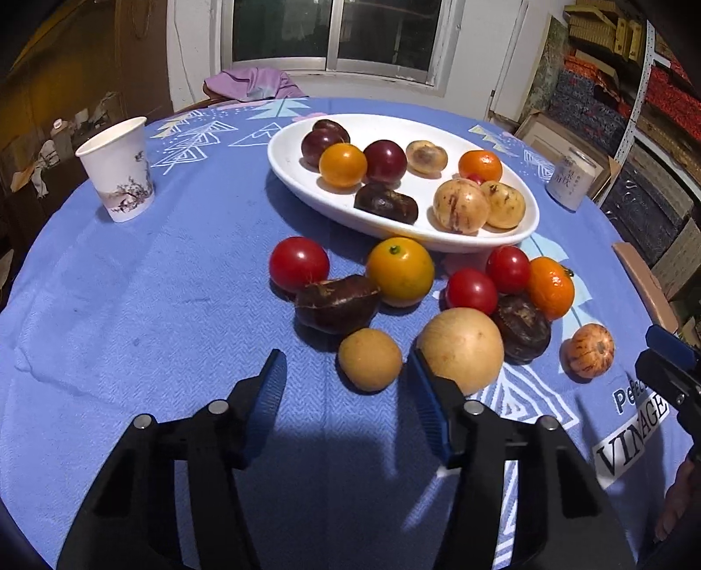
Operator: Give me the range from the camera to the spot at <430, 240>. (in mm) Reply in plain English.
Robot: Looking through the camera, the spot at <430, 240> is about 142 mm away.
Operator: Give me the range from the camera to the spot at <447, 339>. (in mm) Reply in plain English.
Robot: Looking through the camera, the spot at <447, 339> is about 112 mm away.
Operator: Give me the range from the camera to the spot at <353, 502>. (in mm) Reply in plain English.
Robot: Looking through the camera, the spot at <353, 502> is about 87 mm away.
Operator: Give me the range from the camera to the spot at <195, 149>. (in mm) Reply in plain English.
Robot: Looking through the camera, the spot at <195, 149> is about 278 mm away.
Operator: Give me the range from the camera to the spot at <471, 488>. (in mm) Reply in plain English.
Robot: Looking through the camera, the spot at <471, 488> is about 45 mm away.
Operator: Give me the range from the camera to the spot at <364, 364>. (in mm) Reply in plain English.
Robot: Looking through the camera, the spot at <364, 364> is about 109 mm away.
